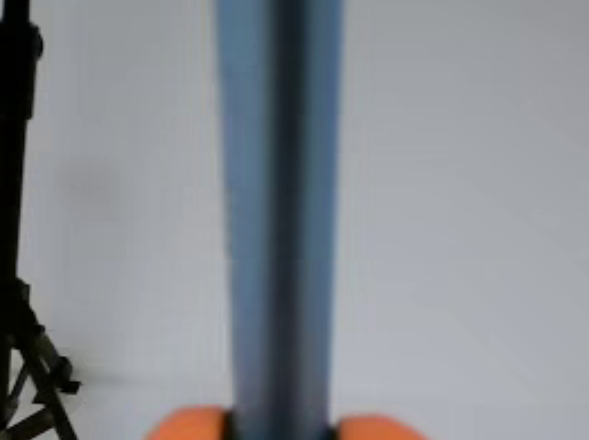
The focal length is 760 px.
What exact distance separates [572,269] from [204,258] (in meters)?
0.243

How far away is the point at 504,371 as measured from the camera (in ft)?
1.689

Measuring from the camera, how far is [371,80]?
0.461 metres

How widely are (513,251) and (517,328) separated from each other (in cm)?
5.4

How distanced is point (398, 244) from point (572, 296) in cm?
12.7

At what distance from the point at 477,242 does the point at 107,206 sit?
0.233m

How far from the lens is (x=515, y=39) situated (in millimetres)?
464

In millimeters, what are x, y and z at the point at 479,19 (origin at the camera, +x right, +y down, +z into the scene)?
(111, -121, 460)

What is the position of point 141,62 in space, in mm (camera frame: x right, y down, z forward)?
(-87, -90, 443)

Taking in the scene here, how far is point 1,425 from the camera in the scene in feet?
1.242

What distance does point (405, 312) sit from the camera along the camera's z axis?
0.499 m

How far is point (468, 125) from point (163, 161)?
0.616 ft

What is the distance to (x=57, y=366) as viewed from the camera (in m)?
0.457

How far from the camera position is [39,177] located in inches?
17.77

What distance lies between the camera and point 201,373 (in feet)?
1.608

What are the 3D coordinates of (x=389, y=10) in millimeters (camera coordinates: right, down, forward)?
(56, -123, 452)

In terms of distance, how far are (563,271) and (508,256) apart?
1.58 inches

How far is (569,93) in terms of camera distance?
1.562 ft
